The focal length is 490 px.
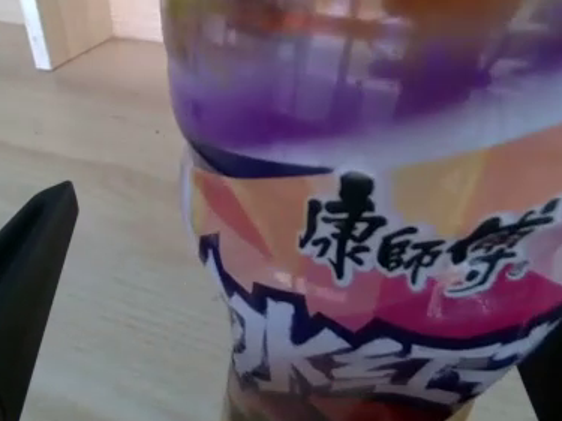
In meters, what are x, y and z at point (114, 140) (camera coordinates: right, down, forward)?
(-0.116, -0.049, 0.334)

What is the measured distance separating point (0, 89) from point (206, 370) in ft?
1.10

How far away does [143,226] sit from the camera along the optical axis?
0.858 ft

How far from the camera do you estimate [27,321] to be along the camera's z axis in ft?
0.28

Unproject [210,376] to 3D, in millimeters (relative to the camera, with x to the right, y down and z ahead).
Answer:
(-28, 65, 191)

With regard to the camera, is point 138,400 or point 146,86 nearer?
point 138,400

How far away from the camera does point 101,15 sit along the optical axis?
477 mm

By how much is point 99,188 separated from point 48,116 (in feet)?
0.38

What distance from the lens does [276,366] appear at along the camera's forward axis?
0.07m

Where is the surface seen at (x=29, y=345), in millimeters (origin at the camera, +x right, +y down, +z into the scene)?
(-47, 25, 87)

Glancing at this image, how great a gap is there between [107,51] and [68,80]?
69 mm

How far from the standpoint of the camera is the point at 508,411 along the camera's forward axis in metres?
0.19

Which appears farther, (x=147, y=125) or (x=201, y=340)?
(x=147, y=125)

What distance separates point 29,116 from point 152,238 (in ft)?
0.61

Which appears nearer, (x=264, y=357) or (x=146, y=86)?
(x=264, y=357)

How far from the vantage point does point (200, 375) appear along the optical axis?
0.627ft

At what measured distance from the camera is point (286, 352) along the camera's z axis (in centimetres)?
6.3

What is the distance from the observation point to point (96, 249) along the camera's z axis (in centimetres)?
24.6

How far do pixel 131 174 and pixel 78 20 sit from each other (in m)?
0.24

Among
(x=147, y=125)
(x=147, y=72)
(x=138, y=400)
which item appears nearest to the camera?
(x=138, y=400)

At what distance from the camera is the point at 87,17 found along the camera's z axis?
0.46 meters

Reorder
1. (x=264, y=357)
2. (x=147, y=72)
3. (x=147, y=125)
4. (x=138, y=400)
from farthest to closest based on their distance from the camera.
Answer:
(x=147, y=72) > (x=147, y=125) > (x=138, y=400) > (x=264, y=357)

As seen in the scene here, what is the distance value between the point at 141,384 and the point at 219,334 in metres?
0.04
